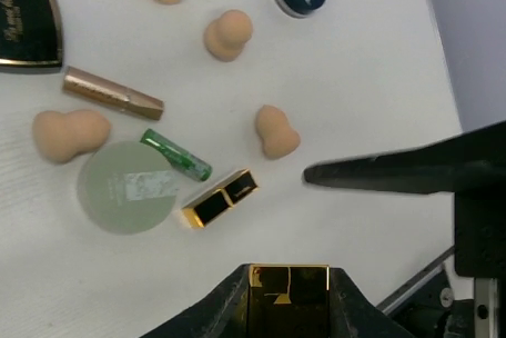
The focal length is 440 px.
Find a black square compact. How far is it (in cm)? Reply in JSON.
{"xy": [8, 20], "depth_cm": 31.2}
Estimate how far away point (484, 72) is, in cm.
68.3
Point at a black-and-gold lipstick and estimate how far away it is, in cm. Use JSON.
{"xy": [287, 305], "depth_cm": 13.1}
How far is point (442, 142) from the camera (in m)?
0.142
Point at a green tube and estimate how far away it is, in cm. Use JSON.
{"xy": [175, 155], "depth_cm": 38.9}
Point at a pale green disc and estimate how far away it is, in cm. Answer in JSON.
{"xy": [127, 187], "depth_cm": 35.3}
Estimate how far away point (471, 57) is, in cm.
69.0
